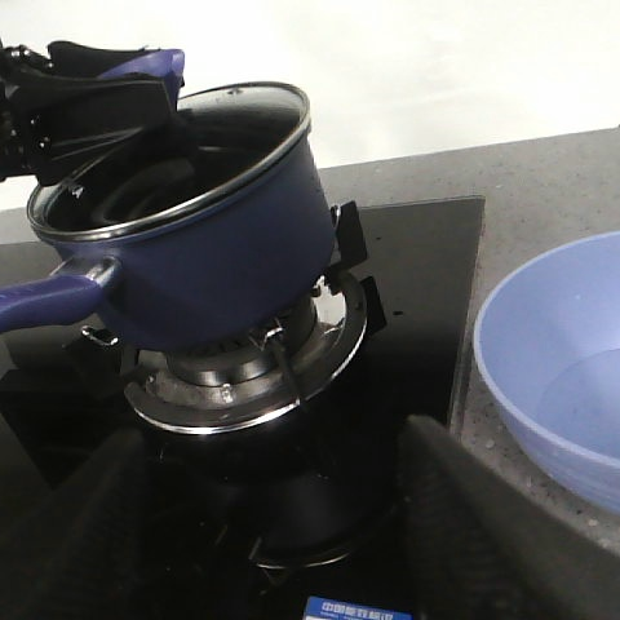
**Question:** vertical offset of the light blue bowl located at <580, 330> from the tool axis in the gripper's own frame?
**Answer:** Move the gripper 5.7 cm down.

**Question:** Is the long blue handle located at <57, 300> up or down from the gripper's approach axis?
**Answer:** Go down.

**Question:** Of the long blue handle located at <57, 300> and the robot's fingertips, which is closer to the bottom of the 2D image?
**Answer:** The robot's fingertips are nearer the bottom of the 2D image than the long blue handle located at <57, 300>.

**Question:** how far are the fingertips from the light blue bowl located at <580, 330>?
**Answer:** The light blue bowl is 25.3 cm away.

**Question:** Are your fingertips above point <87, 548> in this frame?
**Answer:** Yes.

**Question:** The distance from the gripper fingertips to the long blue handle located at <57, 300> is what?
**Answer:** That's about 19.9 cm.

